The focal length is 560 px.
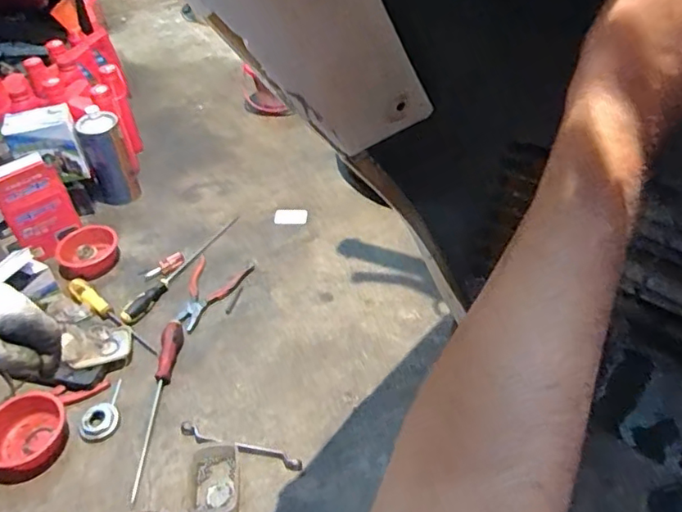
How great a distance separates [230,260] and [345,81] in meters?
0.793

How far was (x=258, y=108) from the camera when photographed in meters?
1.626

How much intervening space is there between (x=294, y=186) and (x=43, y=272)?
577 millimetres

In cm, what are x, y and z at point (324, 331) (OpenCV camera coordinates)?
(-3.0, 13.8, 102.3)

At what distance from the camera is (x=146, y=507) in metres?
0.798

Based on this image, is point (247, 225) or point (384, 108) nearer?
point (384, 108)

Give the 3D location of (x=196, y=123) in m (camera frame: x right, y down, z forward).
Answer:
(-0.431, -0.395, 1.640)

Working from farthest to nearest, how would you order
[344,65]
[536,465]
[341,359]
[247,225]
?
[247,225] → [341,359] → [344,65] → [536,465]

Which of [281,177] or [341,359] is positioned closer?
[341,359]

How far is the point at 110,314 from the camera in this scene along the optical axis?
1.050 metres

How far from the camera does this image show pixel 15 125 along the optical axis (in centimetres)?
113.2

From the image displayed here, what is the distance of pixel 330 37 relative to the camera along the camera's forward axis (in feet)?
1.276

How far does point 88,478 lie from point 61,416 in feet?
0.370

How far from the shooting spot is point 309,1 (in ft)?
1.159

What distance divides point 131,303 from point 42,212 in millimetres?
280

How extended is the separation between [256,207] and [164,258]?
0.794ft

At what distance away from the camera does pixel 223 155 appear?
144.4 cm

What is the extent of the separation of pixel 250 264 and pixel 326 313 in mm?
209

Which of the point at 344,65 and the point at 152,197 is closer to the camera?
the point at 344,65

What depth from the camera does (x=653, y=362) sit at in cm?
52.6

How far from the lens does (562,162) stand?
0.250 m

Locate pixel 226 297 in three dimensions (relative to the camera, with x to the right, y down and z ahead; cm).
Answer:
(-22.3, 8.1, 107.9)

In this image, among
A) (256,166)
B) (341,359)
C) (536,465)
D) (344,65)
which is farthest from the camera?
(256,166)
